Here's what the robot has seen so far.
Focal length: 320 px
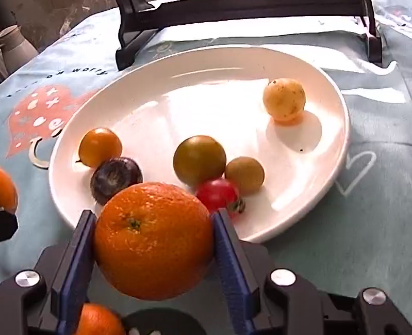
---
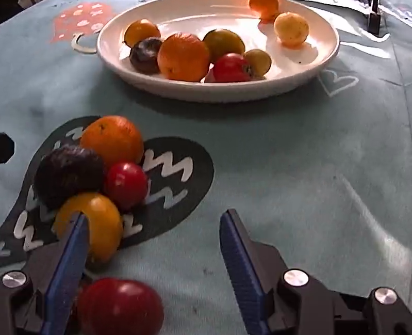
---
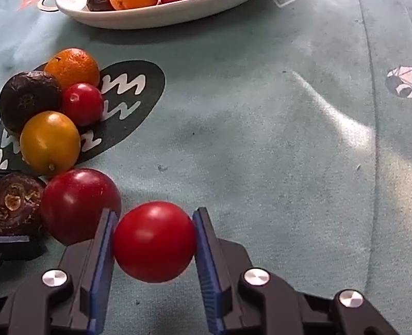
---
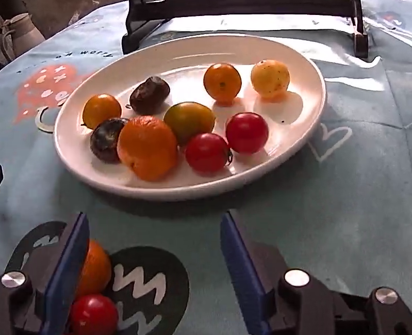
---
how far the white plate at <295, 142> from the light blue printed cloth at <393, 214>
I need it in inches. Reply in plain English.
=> The real-world distance between the white plate at <295, 142> and the light blue printed cloth at <393, 214> is approximately 3.4 inches.
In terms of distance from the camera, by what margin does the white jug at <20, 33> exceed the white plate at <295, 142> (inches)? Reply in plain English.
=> Depth-wise, the white jug at <20, 33> exceeds the white plate at <295, 142> by 26.0 inches.
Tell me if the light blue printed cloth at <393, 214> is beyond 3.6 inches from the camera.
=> Yes.
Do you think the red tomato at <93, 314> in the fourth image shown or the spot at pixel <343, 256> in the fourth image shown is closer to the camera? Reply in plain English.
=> From the camera's viewpoint, the closer of the red tomato at <93, 314> in the fourth image shown and the spot at pixel <343, 256> in the fourth image shown is the red tomato at <93, 314> in the fourth image shown.
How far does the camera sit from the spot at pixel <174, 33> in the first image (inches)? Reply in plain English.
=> The picture puts the spot at pixel <174, 33> in the first image at a depth of 18.3 inches.
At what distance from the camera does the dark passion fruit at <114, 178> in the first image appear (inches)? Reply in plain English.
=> The dark passion fruit at <114, 178> in the first image lies at roughly 9.2 inches from the camera.
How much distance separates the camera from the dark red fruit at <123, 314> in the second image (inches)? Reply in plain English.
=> The camera sees the dark red fruit at <123, 314> in the second image at a depth of 4.7 inches.
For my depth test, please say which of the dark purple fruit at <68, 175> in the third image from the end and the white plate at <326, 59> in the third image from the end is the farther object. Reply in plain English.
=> Of the pair the dark purple fruit at <68, 175> in the third image from the end and the white plate at <326, 59> in the third image from the end, the one farther out is the white plate.
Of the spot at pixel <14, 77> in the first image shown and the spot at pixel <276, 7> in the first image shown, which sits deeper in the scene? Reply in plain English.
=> Measured from the camera, the farther of the spot at pixel <14, 77> in the first image shown and the spot at pixel <276, 7> in the first image shown is the spot at pixel <14, 77> in the first image shown.
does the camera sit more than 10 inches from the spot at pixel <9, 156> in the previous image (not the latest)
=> No.
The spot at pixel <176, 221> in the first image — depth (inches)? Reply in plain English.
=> The distance from the camera to the spot at pixel <176, 221> in the first image is 4.1 inches.
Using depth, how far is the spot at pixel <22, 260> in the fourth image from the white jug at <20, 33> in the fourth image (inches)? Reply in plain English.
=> The spot at pixel <22, 260> in the fourth image and the white jug at <20, 33> in the fourth image sit about 38.3 inches from each other.
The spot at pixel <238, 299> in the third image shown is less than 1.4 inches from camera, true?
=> No.
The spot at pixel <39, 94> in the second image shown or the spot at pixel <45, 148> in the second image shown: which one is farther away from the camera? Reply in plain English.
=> Of the spot at pixel <39, 94> in the second image shown and the spot at pixel <45, 148> in the second image shown, the one sitting further away is the spot at pixel <39, 94> in the second image shown.
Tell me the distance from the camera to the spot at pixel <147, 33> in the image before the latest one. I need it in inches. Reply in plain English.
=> Measured from the camera, the spot at pixel <147, 33> in the image before the latest one is 10.1 inches away.
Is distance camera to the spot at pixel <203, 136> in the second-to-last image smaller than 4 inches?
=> No.
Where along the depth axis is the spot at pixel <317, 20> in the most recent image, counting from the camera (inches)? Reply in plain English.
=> The depth of the spot at pixel <317, 20> in the most recent image is 17.4 inches.
